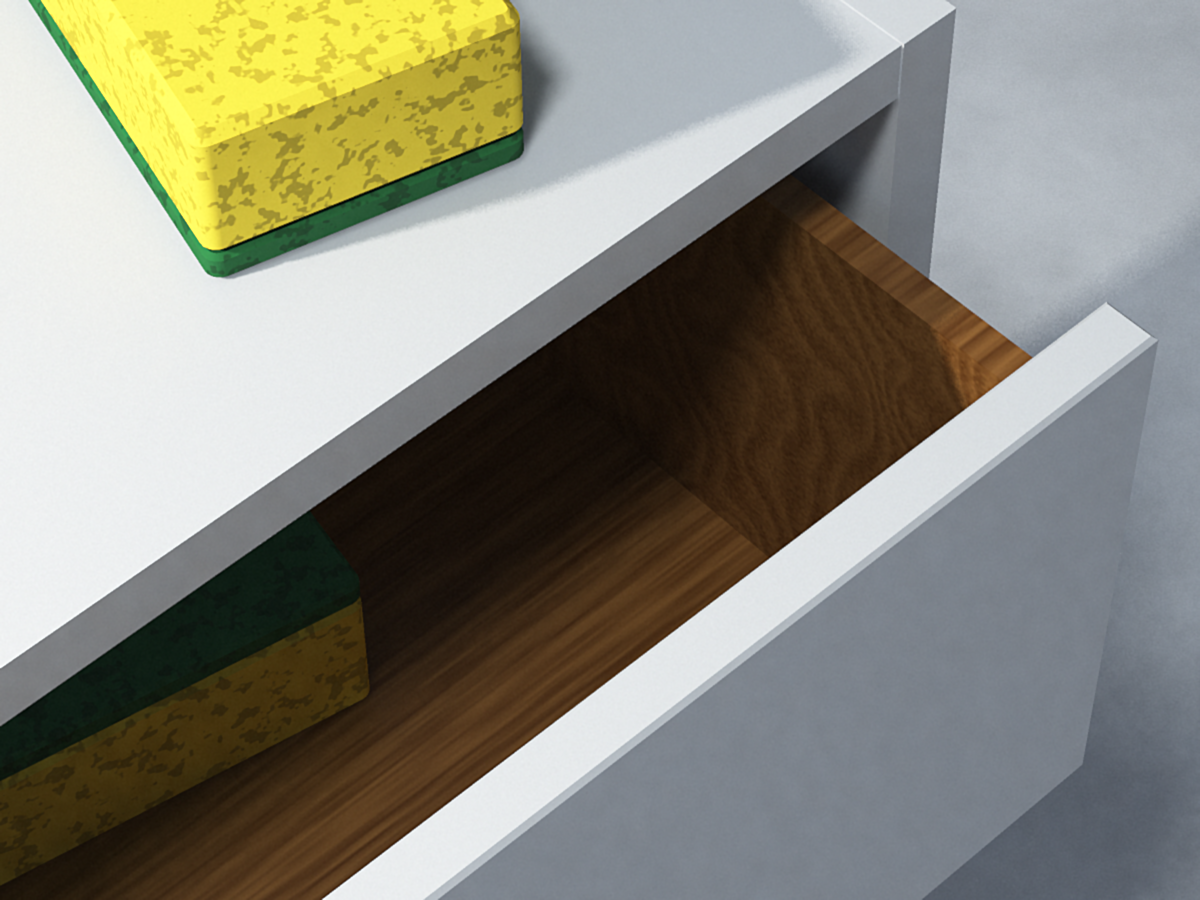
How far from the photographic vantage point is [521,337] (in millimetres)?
602

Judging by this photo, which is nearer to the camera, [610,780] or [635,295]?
[610,780]

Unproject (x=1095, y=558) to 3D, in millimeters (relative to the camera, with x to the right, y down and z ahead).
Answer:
(91, 20, 652)

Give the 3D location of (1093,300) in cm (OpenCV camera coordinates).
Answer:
(16.8, -5.1, 121.0)

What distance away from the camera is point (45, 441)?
1.897 feet

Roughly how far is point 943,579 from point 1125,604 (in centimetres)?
53.3

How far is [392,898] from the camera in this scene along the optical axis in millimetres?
541

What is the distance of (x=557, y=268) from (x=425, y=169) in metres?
0.03

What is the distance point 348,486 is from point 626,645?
7.3 cm

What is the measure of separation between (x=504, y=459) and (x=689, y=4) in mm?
151

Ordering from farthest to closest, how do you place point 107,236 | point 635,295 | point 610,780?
point 635,295 → point 107,236 → point 610,780

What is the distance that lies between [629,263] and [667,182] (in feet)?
0.05

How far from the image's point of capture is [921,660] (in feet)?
2.04

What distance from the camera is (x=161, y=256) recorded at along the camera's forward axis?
1.980 feet

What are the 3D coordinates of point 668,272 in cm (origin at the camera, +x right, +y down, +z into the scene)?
(1.4, -3.6, 71.1)

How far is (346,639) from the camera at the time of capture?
703mm

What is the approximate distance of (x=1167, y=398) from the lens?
1182mm

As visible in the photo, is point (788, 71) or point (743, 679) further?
point (788, 71)

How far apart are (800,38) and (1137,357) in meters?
0.09

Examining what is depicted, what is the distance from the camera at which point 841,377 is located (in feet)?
2.24

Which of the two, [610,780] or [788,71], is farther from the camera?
[788,71]

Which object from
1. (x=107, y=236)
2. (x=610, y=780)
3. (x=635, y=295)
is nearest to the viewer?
(x=610, y=780)

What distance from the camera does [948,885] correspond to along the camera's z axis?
1063mm
